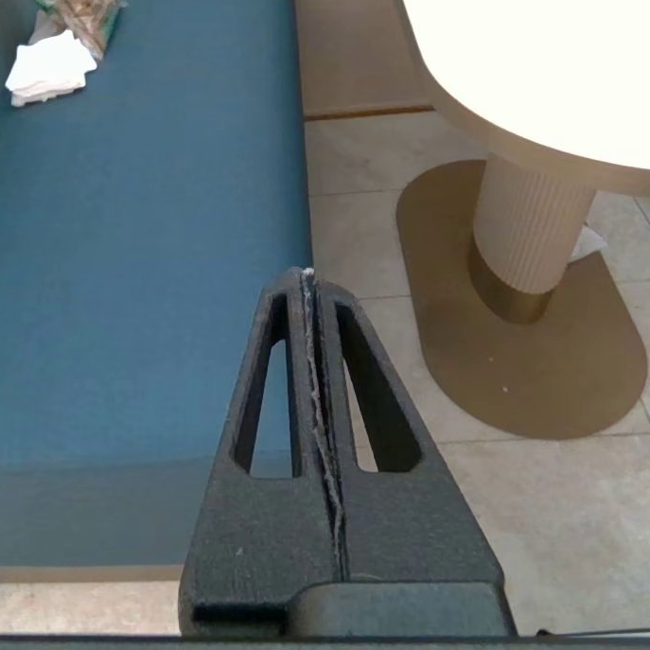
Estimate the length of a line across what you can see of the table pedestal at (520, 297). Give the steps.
Real size ~ 39.9 cm
Edges: (419, 330), (607, 270)
Size in the image = sqrt((607 - 419)**2 + (330 - 270)**2) = 197 px
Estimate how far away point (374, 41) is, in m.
1.51
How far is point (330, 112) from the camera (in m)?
1.69
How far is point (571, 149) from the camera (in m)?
0.36
